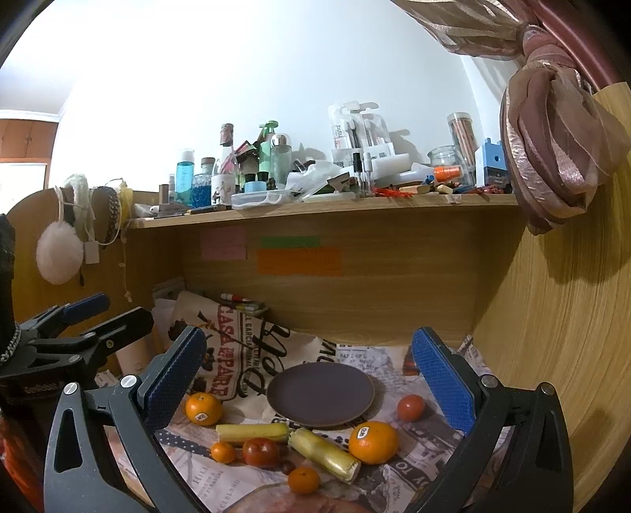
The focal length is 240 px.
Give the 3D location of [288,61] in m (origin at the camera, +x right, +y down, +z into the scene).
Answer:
(-0.057, -0.553, 0.504)

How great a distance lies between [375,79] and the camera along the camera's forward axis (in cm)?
45.5

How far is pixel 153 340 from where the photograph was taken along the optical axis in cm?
47.1

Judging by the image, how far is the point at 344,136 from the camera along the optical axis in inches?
17.57

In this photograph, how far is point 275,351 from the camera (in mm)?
513

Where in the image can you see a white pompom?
(59, 253)

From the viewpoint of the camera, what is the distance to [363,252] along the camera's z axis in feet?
1.698

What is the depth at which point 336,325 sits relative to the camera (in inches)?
21.98

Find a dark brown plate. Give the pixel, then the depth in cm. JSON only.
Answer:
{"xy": [320, 394], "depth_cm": 40.5}

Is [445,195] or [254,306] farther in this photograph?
[254,306]

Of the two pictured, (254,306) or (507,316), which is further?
(254,306)

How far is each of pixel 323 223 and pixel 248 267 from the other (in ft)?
0.723

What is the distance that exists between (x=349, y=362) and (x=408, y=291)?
211 millimetres

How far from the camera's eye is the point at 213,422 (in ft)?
0.998

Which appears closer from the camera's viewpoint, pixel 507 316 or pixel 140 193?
pixel 507 316

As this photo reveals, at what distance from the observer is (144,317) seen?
126 mm

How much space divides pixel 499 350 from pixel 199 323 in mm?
614

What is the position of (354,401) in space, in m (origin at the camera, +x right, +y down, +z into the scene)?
(0.080, 0.245, 0.372)

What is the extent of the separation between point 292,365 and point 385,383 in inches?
8.22
